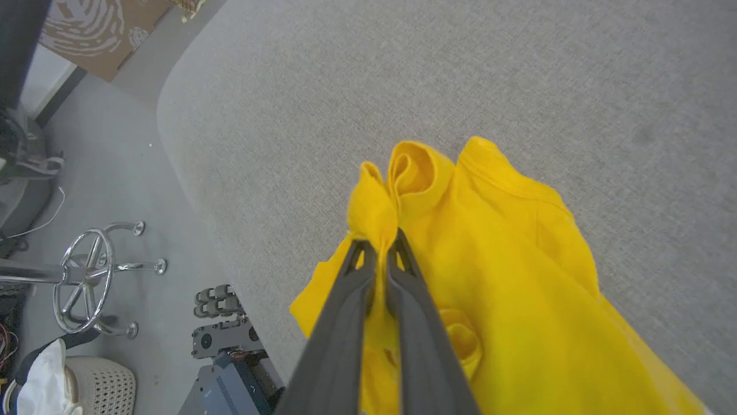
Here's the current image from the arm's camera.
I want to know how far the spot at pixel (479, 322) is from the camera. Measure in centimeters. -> 13.1
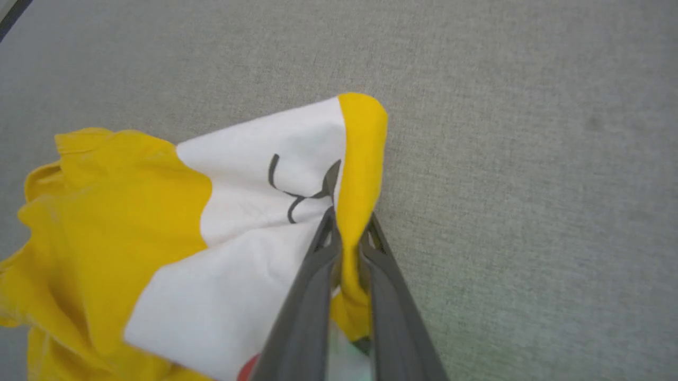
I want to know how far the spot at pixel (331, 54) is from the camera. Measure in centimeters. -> 15.4
